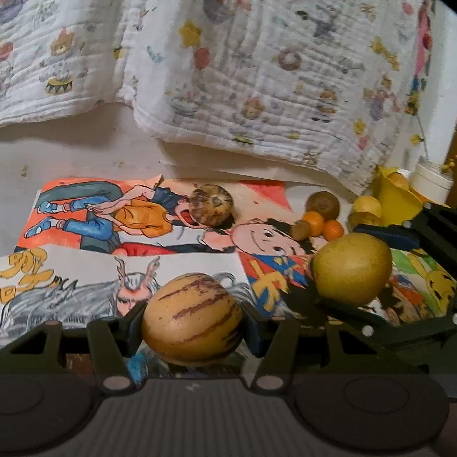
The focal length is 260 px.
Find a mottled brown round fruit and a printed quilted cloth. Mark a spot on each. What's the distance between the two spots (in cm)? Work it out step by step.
Mottled brown round fruit: pixel (213, 206), depth ≈ 30.2 cm
Printed quilted cloth: pixel (261, 88), depth ≈ 28.3 cm
Difference across the image ≈ 16.8 cm
Depth difference = 30.2 - 28.3 = 1.9 cm
Straight-line distance = sqrt(difference across the image^2 + depth difference^2) = sqrt(16.8^2 + 1.9^2) = 16.9 cm
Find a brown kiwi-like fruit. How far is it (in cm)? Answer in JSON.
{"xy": [323, 204], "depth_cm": 34.1}
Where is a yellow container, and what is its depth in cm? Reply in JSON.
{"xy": [397, 197], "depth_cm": 33.6}
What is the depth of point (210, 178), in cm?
38.1
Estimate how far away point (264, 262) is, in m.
0.28
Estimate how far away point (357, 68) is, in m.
0.27
